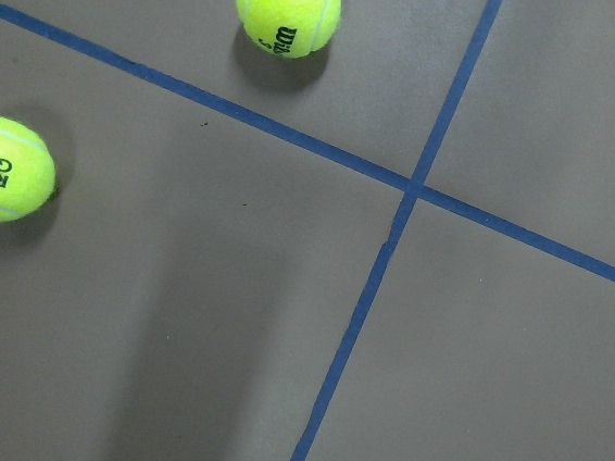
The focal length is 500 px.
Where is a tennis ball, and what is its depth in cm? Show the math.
Pixel: (288, 27)
Endpoints: (245, 29), (336, 29)
Apparent span = 336 - 245 = 91 px
Real span ≈ 5.9 cm
Depth = focal length * real span / apparent span = 500 * 5.9 / 91 = 32.4 cm
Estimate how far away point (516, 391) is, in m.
0.38
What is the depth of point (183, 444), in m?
0.37
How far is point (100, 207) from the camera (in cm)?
36.5
